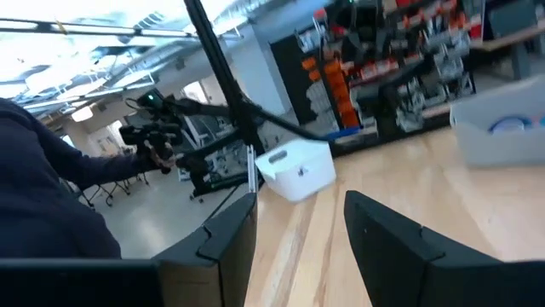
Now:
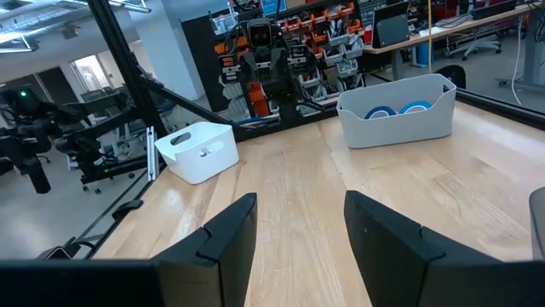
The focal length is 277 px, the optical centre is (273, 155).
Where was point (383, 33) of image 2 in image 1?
[498, 23]
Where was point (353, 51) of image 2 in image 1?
[458, 50]
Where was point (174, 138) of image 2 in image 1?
[272, 156]
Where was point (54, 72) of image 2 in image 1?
[169, 99]
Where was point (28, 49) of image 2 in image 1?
[152, 82]
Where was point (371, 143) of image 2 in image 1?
[499, 161]
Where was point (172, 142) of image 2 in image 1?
[270, 161]
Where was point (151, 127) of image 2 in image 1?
[250, 146]
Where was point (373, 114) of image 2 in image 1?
[499, 125]
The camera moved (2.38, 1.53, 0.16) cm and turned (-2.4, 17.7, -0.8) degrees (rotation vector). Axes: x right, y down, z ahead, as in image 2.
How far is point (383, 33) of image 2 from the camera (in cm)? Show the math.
Same point in image 1: (498, 23)
Lens distortion: small
With the camera's turn undone = (498, 23) rotated by (2.4, -17.7, 0.8) degrees = (386, 34)
Parallax in x = 386 - 383 = 3 px, too small to triangulate
Depth ~ 208.0 cm
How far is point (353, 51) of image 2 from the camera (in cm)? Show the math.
Same point in image 1: (458, 50)
Lens distortion: small
With the camera's turn undone = (458, 50) rotated by (2.4, -17.7, 0.8) degrees = (356, 54)
Parallax in x = 356 - 353 = 3 px, too small to triangulate
Depth ~ 215.1 cm
